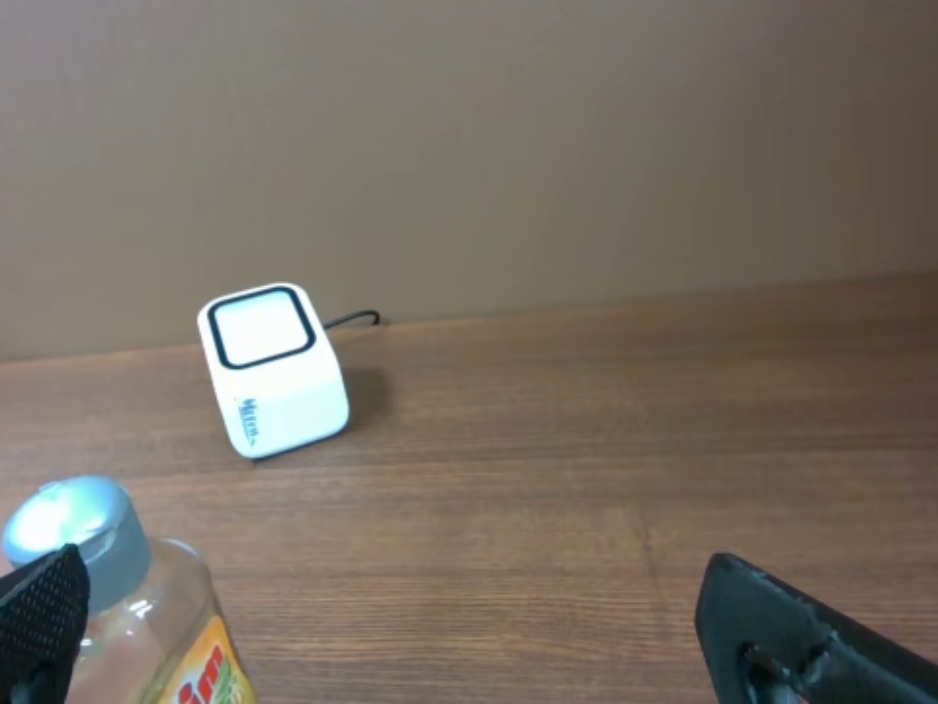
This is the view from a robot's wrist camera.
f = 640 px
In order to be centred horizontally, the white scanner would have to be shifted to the right.
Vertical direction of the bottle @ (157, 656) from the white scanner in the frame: down
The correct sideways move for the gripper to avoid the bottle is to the right.
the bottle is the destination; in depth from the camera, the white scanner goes closer
